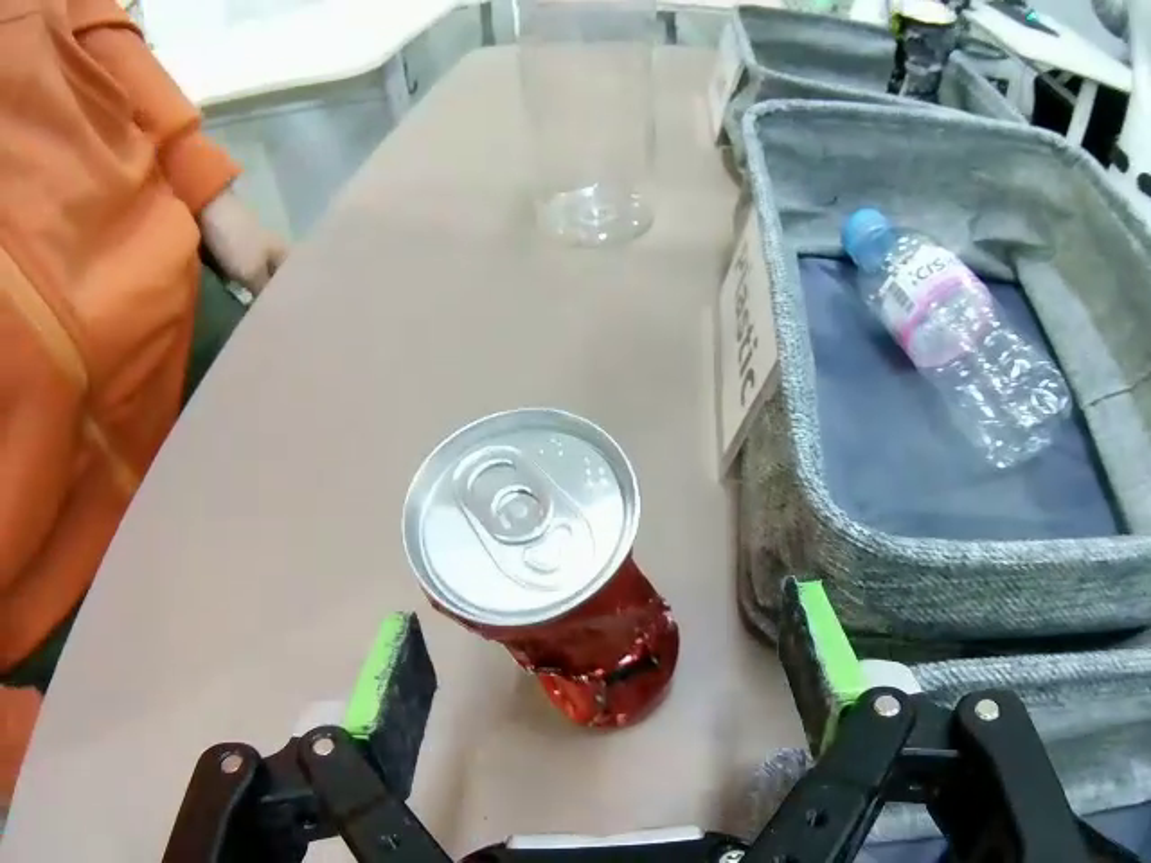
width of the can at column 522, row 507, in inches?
approx. 1.6 inches
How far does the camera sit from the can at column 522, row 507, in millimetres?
approx. 135 millimetres
